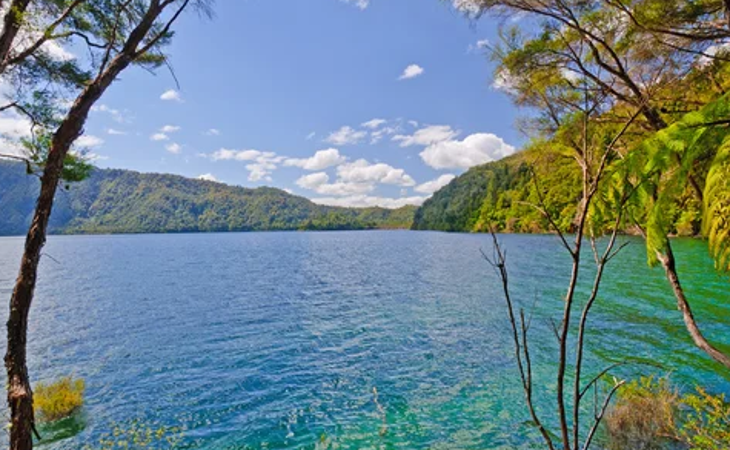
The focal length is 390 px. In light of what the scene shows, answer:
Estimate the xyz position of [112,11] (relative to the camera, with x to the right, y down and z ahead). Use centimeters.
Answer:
(-436, -370, 663)

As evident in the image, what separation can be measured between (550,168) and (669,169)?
217 inches

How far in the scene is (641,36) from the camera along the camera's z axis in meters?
6.08

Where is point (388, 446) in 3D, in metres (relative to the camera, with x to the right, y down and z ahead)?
(0.54, 5.16, 9.34)

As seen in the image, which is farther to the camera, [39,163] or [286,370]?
[286,370]

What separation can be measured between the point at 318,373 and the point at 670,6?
14143 millimetres

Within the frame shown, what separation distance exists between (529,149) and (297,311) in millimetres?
20108

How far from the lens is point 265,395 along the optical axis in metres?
13.1

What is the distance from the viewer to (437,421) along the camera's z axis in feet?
34.0

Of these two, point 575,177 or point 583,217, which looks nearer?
point 583,217

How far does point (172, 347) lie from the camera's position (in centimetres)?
1911

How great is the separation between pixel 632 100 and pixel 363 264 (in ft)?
169

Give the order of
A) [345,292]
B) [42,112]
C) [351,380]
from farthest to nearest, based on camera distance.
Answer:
[345,292] → [351,380] → [42,112]

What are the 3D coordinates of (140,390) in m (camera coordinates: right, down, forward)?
(-7.88, 5.82, 13.97)

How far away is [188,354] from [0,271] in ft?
184

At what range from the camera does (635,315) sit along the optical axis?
66.2ft

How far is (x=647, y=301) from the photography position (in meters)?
23.1

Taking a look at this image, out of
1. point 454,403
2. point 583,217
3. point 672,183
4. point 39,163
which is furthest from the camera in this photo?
point 454,403

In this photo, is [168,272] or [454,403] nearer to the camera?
[454,403]

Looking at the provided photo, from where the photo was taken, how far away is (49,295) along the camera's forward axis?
34802 mm

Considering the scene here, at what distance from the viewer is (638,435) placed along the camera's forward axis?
8299 mm

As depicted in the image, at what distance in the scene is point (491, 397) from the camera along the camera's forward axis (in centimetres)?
1179

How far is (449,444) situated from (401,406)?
7.89 ft
